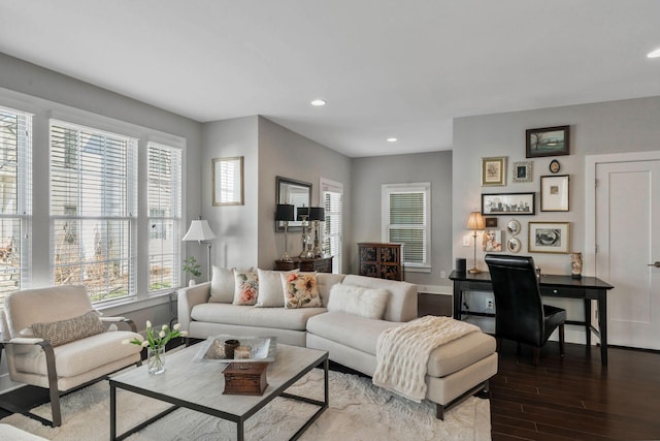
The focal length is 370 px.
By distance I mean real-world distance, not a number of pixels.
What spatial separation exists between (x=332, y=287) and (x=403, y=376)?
1.47 metres

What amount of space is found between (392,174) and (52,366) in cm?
623

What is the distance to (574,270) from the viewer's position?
4.11m

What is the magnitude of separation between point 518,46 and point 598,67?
966 millimetres

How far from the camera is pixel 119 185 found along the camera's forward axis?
4.02m

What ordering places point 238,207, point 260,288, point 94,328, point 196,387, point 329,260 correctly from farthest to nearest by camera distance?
point 329,260, point 238,207, point 260,288, point 94,328, point 196,387

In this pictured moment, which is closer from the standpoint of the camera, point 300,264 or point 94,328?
point 94,328

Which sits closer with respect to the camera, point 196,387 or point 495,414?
point 196,387

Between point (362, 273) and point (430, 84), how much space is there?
4.01 meters

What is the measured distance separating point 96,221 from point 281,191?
87.6 inches

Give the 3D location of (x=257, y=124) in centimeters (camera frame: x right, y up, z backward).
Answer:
(-92, 121, -470)

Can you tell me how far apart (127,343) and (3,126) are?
205 centimetres

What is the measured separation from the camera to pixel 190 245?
492 centimetres

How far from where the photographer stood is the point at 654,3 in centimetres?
230

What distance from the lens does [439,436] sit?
233 centimetres

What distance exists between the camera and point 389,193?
297 inches

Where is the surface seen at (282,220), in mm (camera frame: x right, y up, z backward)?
(-655, 0, -5090)

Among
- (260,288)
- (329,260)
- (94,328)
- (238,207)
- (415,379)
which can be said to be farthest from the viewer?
(329,260)

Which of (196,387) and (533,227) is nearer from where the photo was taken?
(196,387)

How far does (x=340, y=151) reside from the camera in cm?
710

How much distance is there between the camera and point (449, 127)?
5.29m

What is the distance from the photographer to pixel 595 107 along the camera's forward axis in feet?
13.7

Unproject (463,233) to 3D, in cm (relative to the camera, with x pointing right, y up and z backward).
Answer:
(170, -17, -475)
